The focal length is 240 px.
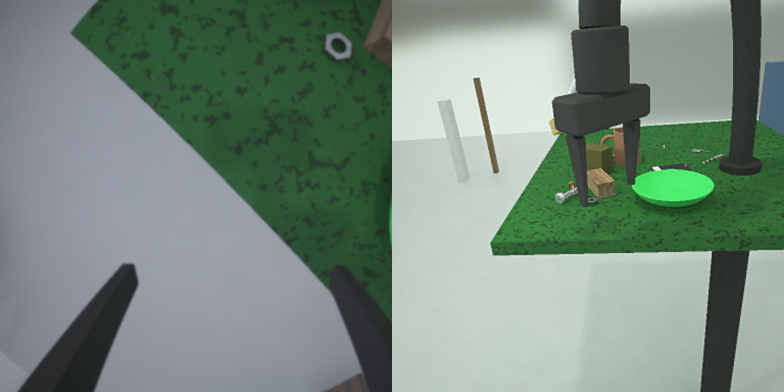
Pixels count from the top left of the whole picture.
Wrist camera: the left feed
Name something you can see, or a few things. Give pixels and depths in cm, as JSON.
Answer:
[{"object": "nut", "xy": [340, 43], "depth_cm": 13.0}]

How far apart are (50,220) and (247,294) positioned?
1.299 meters

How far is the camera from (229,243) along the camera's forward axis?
121.8 centimetres

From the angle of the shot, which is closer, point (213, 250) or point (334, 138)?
point (334, 138)

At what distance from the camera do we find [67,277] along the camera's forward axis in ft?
4.860

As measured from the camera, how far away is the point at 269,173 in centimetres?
17.2

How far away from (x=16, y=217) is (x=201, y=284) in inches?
53.87

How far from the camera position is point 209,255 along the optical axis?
1.256m

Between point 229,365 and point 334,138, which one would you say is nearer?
point 334,138

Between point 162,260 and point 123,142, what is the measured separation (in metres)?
0.658

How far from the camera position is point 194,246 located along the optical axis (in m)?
1.252

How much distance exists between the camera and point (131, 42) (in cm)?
15.7

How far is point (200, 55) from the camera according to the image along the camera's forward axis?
0.154 metres

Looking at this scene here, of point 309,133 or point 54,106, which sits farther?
point 54,106

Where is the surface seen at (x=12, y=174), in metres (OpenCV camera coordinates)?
(-1.226, -0.174, 1.304)

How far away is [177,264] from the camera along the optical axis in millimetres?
1303

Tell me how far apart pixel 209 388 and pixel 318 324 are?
120.6cm

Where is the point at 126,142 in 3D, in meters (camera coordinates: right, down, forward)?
(-0.343, -0.259, 1.139)
